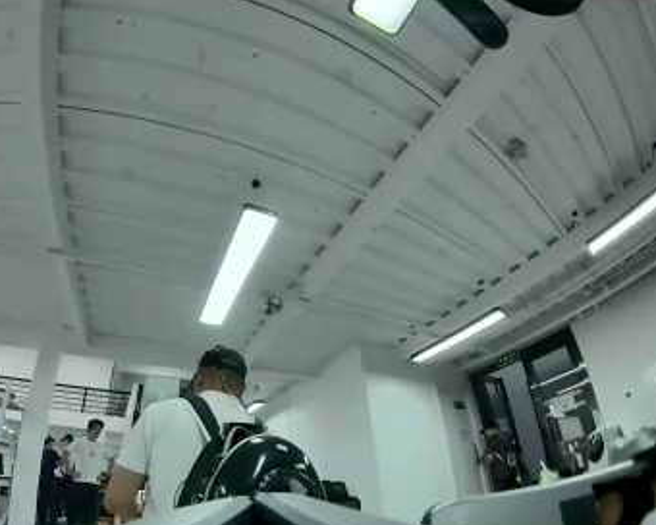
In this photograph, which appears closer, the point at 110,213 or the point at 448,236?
the point at 110,213

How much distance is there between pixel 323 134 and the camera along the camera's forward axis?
75.34 inches

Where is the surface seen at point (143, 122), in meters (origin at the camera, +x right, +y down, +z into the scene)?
(-1.037, -0.920, 1.552)

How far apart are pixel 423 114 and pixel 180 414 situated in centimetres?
213.6

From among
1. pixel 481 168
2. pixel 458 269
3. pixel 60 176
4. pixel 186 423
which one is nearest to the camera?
pixel 186 423

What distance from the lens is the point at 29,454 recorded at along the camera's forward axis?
1.523 meters

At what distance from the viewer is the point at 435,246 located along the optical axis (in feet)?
9.009

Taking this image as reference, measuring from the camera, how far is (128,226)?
1.999 m

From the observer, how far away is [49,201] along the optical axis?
58.27 inches

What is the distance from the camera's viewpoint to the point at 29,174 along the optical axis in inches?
56.19

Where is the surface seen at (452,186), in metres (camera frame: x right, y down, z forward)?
(0.957, -0.607, 2.335)

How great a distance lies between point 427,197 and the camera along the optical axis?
7.784 ft

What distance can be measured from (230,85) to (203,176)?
62.3 centimetres

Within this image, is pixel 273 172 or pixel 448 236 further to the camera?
pixel 448 236

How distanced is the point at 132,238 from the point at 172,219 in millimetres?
414

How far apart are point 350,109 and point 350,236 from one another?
0.926 m

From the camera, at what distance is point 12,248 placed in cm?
168.6

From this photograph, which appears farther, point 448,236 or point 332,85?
point 448,236

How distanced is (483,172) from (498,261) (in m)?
1.186

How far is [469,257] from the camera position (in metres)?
2.934

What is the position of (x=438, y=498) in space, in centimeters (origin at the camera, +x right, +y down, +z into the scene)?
(158.2, 278.2, 287.4)

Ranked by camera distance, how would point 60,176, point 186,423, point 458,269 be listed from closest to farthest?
point 186,423 → point 60,176 → point 458,269

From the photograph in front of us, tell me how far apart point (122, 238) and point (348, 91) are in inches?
76.46
